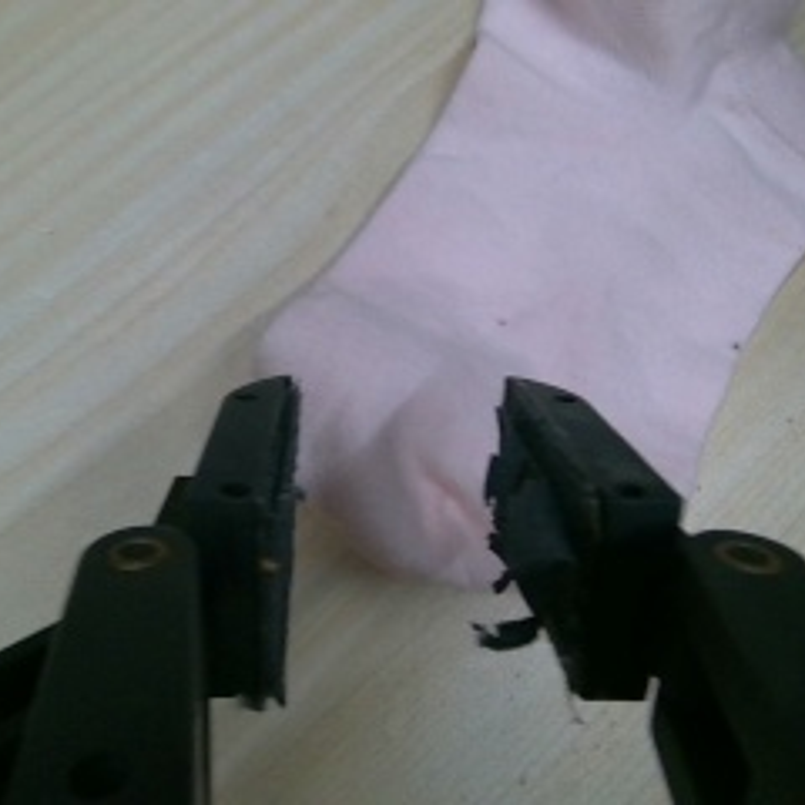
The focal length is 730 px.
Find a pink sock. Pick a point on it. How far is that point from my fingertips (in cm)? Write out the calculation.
Where the fingertips would meet: pixel (397, 451), depth ≈ 11.4 cm
Pink sock: pixel (575, 253), depth ≈ 15.3 cm
Ahead = object depth - fingertip depth = 15.3 - 11.4 = 3.9 cm
Right of the fingertips ≈ 4.1 cm
Down from the fingertips ≈ -3.9 cm
Straight-line distance = √(ahead² + right² + down²) = √(3.9² + 4.1² + (-3.9)²) = 6.9 cm
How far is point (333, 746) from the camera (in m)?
0.13
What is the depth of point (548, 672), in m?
0.14
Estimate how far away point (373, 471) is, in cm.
11.5
